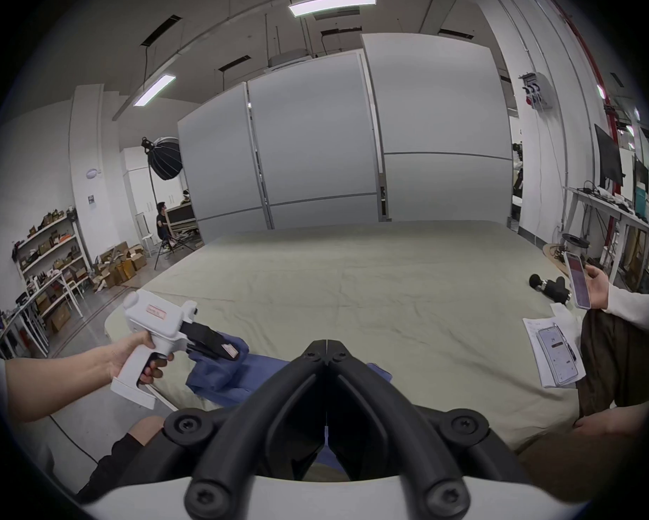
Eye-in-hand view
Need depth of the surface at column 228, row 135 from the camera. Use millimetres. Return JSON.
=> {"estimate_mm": 1483}
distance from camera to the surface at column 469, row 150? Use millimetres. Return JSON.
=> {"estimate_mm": 1143}
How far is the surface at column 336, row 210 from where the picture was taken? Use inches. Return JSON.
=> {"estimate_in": 63.7}
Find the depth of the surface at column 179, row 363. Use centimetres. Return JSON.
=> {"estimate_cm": 38.9}
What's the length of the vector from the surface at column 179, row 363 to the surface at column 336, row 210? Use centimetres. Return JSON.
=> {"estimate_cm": 148.2}
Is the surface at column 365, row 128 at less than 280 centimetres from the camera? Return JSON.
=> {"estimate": true}
